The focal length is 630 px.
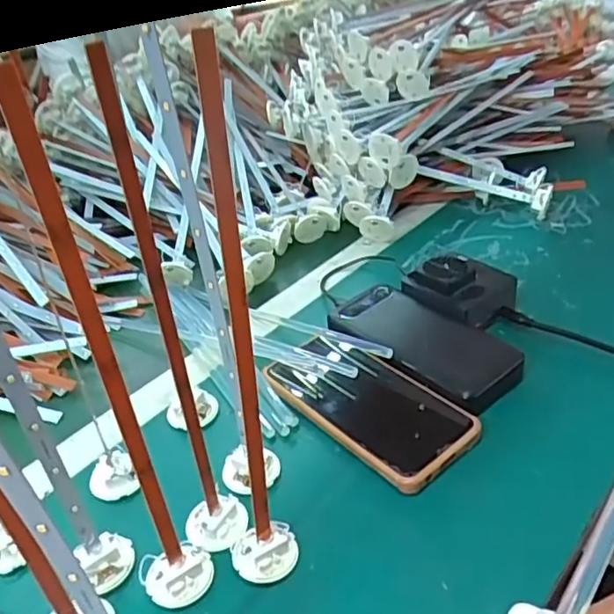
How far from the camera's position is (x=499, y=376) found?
1.495 ft

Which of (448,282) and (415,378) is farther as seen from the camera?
(448,282)

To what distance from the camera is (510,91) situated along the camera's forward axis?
747 mm

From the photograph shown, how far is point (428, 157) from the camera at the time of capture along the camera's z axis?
2.456ft

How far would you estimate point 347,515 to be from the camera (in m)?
0.399

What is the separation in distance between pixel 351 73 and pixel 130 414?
0.541 metres

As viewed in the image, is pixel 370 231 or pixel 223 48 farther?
pixel 223 48

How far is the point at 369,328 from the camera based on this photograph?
510 millimetres

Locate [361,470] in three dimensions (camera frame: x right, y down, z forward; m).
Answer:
(0.037, 0.111, 0.427)

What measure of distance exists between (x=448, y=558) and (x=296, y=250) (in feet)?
1.297

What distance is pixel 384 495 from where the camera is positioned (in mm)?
408

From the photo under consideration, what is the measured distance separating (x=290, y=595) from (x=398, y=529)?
7.6 cm

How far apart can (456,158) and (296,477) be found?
467mm

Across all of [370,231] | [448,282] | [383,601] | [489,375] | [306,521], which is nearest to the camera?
[383,601]

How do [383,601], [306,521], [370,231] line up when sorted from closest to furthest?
[383,601] < [306,521] < [370,231]

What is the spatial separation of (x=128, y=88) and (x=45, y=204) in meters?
0.605

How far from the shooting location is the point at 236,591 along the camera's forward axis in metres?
0.365

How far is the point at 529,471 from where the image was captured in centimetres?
42.6

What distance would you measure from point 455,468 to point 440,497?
0.025 meters

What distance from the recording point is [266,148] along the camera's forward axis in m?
0.796

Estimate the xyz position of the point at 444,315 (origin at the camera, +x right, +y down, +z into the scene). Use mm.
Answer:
(114, 7, 520)

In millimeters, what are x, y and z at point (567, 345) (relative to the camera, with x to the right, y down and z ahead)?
(209, 31, 503)

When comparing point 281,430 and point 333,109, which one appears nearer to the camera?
point 281,430
